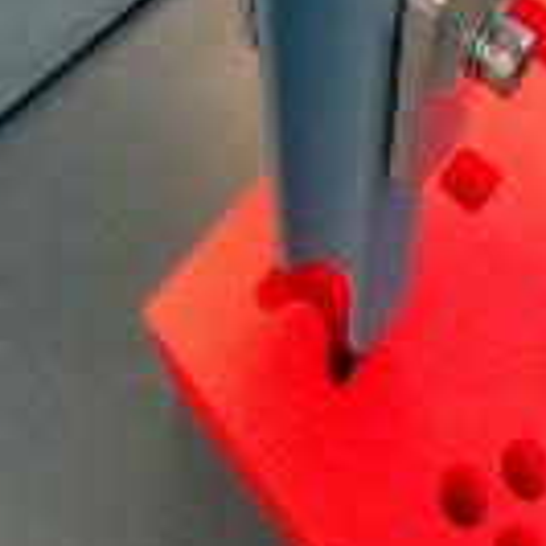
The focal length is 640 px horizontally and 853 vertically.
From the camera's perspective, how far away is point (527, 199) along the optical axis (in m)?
0.23

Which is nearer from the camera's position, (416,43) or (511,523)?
(416,43)

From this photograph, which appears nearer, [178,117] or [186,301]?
[186,301]

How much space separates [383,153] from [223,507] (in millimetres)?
148

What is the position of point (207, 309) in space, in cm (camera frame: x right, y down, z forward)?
(-2.3, 0.9, 22.7)

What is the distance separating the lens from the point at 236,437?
20.7cm

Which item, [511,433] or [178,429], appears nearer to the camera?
[511,433]

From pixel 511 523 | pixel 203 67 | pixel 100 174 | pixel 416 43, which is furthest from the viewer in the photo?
pixel 203 67

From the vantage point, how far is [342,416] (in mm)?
205

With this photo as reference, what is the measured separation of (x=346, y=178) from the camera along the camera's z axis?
6.71 inches

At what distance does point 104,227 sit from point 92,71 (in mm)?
83

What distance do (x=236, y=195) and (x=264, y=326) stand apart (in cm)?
9.7

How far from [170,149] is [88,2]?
0.300 ft

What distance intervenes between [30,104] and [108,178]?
66 millimetres

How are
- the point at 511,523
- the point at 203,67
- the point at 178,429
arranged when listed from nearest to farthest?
the point at 511,523
the point at 178,429
the point at 203,67

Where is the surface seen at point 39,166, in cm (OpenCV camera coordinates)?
(-11.8, -4.1, 32.9)

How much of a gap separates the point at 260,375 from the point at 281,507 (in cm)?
3.2

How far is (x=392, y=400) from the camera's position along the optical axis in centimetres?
20.5

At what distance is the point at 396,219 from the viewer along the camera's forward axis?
0.16 metres

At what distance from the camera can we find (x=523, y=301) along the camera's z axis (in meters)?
0.21

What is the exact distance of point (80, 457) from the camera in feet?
0.86

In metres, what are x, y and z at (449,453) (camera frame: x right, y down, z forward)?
(0.054, 0.041, 0.196)

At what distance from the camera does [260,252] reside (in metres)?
0.23
